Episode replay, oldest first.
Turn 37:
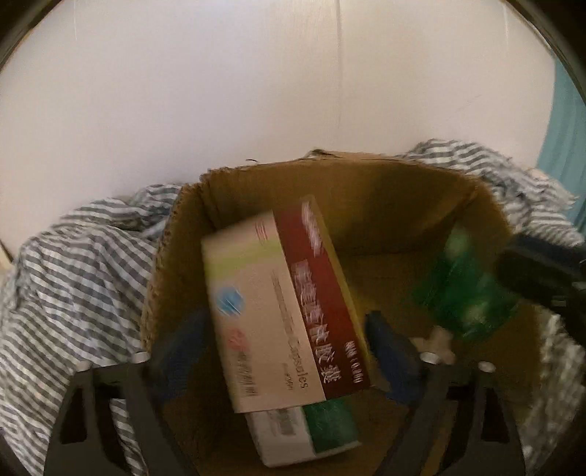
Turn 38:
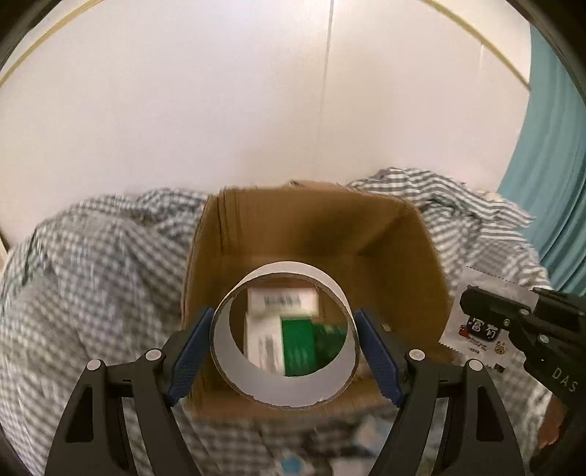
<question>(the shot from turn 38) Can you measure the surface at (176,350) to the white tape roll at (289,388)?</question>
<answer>Best guess: 0.078 m.</answer>
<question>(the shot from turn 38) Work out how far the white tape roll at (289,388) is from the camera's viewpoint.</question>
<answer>I'd say 0.120 m.</answer>
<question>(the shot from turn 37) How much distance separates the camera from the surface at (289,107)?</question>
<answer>Looks like 0.270 m.</answer>
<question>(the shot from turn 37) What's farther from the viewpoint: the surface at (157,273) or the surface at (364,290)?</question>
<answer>the surface at (364,290)</answer>
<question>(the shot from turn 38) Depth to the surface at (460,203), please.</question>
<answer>About 0.362 m.</answer>
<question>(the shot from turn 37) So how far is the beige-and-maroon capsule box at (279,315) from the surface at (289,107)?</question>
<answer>Approximately 0.283 m.</answer>
